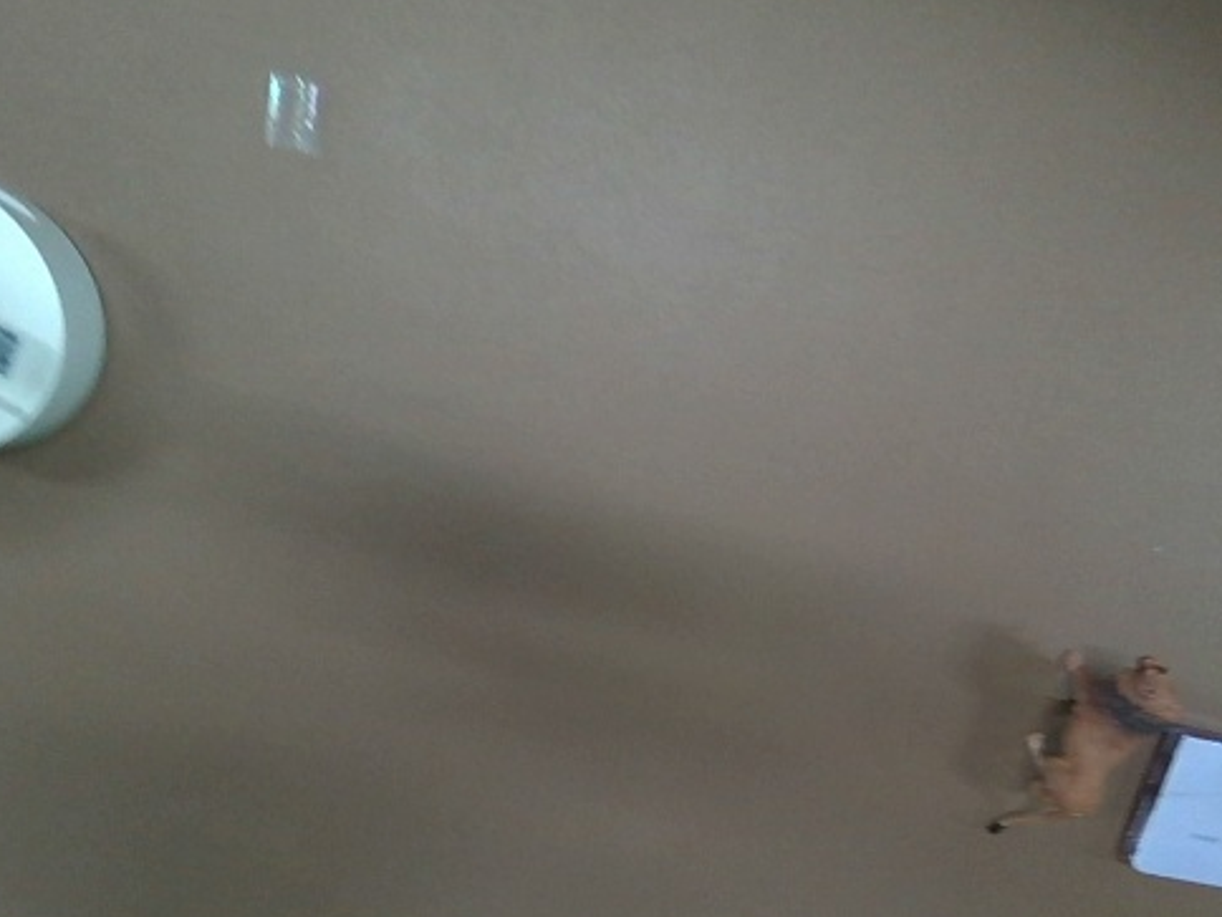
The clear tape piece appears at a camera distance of 16.7 inches.
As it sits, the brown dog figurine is 2.7 inches tall.
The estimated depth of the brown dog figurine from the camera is 19.1 inches.
